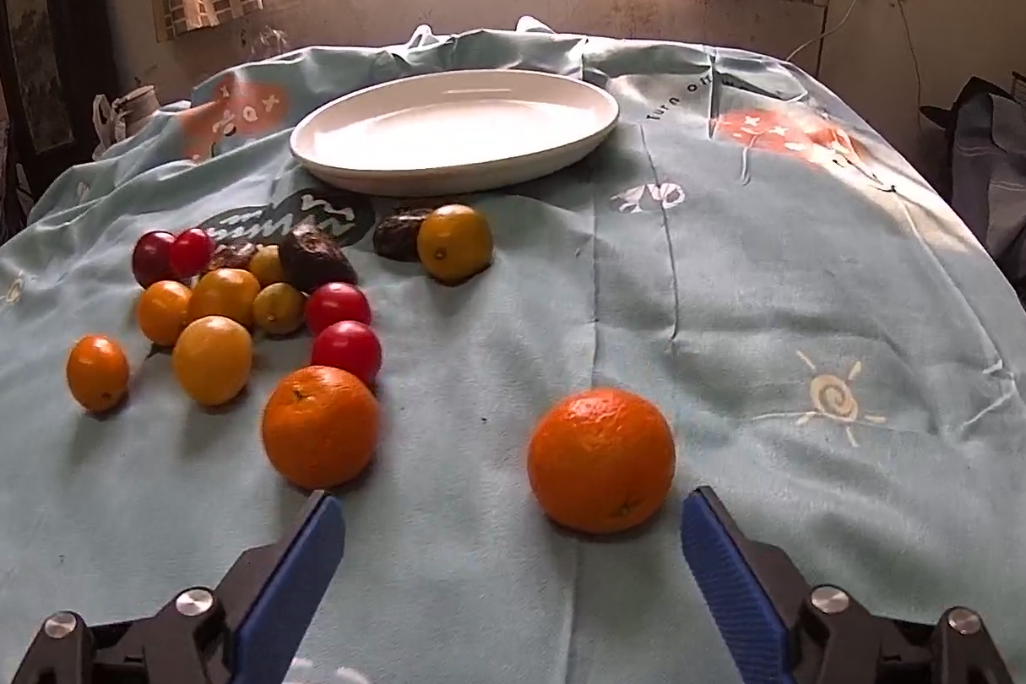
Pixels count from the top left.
Q1. If the wrist camera were aimed at the yellow fruit at pixel (x=213, y=354), which way should it pan to aim at the orange-yellow fruit at pixel (x=602, y=453), left or right? Return JSON.
A1. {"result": "right"}

Q2. If the yellow fruit at pixel (x=213, y=354) and the orange-yellow fruit at pixel (x=602, y=453) swapped places, which one would move leftward in the picture, the yellow fruit at pixel (x=213, y=354) or the orange-yellow fruit at pixel (x=602, y=453)? Return JSON.
A2. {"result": "the orange-yellow fruit"}

